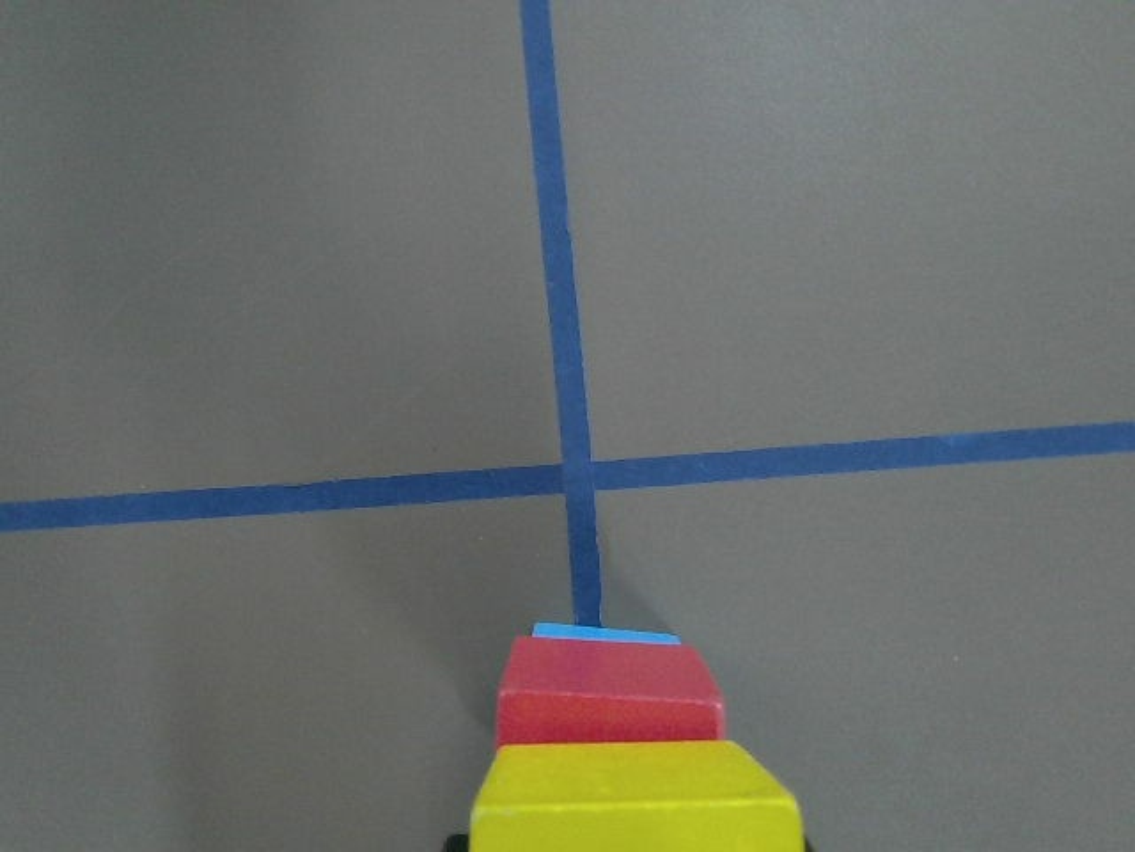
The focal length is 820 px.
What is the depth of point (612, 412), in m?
0.276
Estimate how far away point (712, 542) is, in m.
0.275
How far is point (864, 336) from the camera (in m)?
0.274
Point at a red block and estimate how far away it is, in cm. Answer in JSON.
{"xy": [570, 691], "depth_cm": 19.4}
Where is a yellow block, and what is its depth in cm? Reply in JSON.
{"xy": [580, 797], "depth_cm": 15.2}
